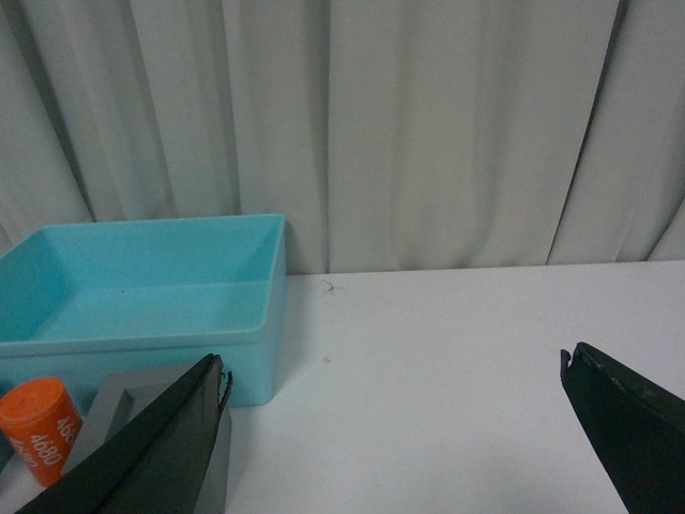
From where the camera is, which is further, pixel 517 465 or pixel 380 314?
pixel 380 314

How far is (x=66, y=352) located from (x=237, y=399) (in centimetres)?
15.2

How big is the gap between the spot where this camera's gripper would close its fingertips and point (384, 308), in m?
0.448

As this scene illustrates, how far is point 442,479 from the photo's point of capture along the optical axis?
0.350 meters

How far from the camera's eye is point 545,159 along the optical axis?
0.522 meters

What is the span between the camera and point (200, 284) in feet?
1.948

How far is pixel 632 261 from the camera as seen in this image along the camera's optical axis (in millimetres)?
631

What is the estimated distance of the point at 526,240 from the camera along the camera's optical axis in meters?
0.601

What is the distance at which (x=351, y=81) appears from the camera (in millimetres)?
462

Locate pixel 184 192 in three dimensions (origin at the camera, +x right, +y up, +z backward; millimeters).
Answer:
(-202, 89, -540)

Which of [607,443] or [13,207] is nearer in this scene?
[607,443]

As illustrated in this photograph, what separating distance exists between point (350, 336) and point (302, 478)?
17.9 centimetres

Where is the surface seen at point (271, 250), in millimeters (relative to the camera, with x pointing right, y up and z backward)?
(-98, 16, -575)

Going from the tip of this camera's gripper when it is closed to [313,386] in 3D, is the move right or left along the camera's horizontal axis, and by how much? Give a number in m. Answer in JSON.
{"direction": "left", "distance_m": 0.040}

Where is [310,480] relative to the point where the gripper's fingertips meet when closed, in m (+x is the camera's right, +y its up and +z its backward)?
(-0.035, -0.158, -0.251)

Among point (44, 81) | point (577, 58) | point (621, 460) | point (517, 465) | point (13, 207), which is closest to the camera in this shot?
point (621, 460)

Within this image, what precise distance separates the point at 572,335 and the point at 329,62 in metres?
0.420

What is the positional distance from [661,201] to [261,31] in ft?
1.825

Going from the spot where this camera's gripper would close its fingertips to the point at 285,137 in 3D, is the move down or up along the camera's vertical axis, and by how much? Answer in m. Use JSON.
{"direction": "up", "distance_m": 0.171}

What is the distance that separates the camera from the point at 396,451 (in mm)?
373

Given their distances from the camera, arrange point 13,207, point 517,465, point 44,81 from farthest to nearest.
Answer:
1. point 13,207
2. point 44,81
3. point 517,465

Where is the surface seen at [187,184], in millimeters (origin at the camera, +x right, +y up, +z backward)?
(-196, 97, -533)

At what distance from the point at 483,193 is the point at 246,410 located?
39.6 centimetres

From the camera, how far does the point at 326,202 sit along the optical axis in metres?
0.561

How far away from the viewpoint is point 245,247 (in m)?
0.571

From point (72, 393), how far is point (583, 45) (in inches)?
24.19

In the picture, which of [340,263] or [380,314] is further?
[340,263]
